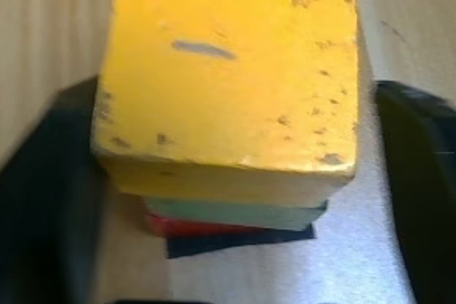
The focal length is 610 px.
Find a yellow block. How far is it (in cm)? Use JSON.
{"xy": [228, 100], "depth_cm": 9.5}
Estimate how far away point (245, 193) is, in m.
0.101
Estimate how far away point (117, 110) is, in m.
0.093
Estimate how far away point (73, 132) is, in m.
0.093
